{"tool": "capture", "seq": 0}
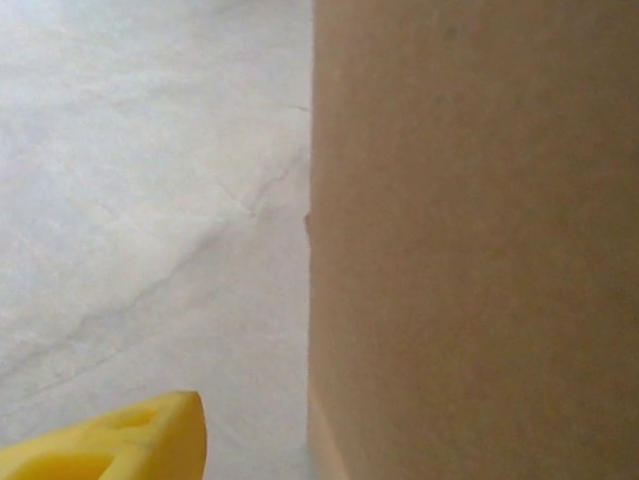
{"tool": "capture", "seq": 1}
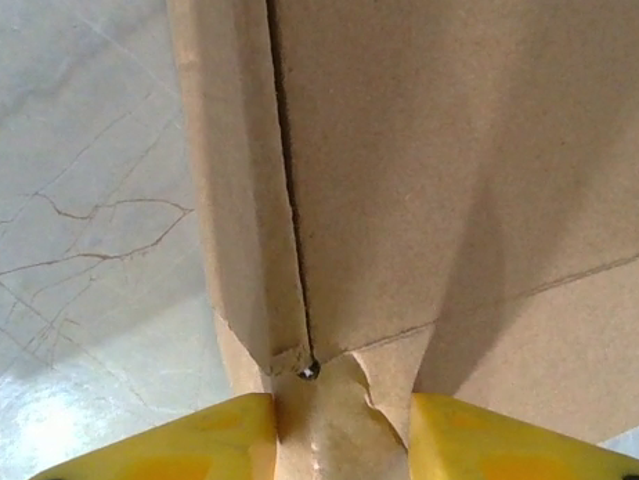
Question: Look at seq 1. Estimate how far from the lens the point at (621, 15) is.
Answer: Approx. 8.7 cm

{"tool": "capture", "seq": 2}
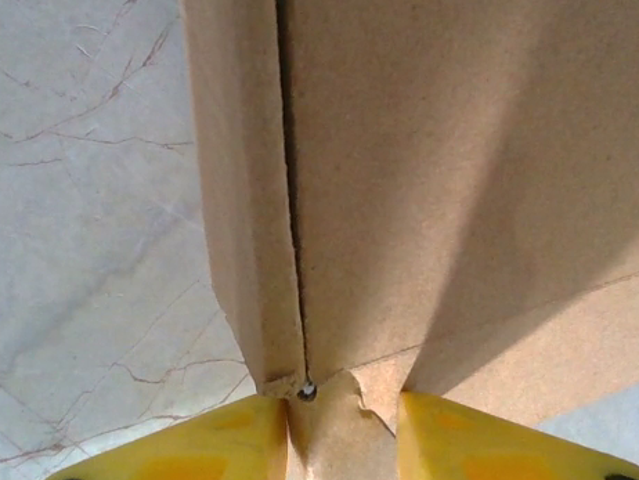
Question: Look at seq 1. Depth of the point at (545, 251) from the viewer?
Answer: Approx. 9.2 cm

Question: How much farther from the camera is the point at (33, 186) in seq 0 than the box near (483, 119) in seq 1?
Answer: 14.3 cm

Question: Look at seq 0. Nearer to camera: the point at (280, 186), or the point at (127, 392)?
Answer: The point at (127, 392)

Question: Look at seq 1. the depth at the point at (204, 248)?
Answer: Approx. 11.8 cm

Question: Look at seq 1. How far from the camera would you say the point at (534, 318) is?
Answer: Approx. 9.5 cm

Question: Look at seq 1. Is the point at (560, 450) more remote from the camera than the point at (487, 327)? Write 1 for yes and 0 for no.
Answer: 0

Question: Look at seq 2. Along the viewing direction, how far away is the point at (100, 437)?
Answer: Approx. 11.2 cm

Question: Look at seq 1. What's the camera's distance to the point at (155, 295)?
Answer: Approx. 11.7 cm

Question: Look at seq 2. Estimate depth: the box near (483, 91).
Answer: Approx. 6.6 cm

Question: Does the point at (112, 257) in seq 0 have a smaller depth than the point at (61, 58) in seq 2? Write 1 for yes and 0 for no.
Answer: 0

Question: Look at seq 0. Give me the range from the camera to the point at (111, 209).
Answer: Approx. 21.6 cm

